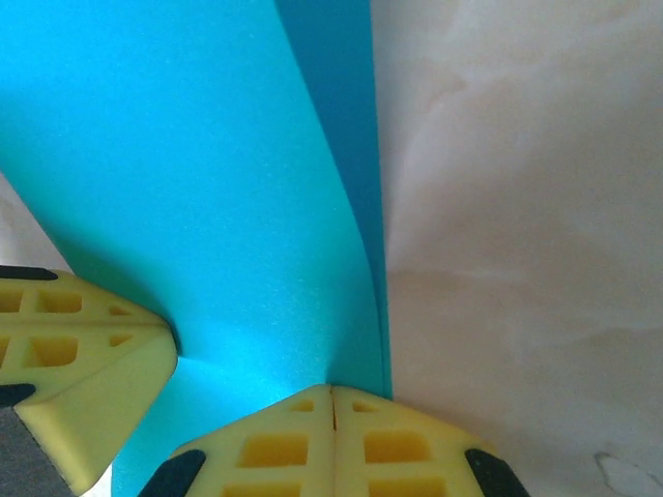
Depth of the point at [415, 195] from the viewer (inches)?
roughly 2.6 inches
How far off is the point at [423, 290] from whoever took this picture (inches)?
roughly 2.8 inches
Distance from camera to the point at [47, 466] minus distance to the point at [233, 457]: what is it (inches)?
roughly 1.0 inches
What's the camera depth reading for the point at [371, 177] (inches)?
roughly 2.7 inches
What is the direct line distance between the point at [415, 195] and the point at [477, 351] (inches)?
roughly 1.1 inches
Depth to the point at [276, 231], please. Give it in inches.
roughly 3.2 inches
What distance separates the point at [477, 351] from the camera (inches)?
roughly 2.7 inches
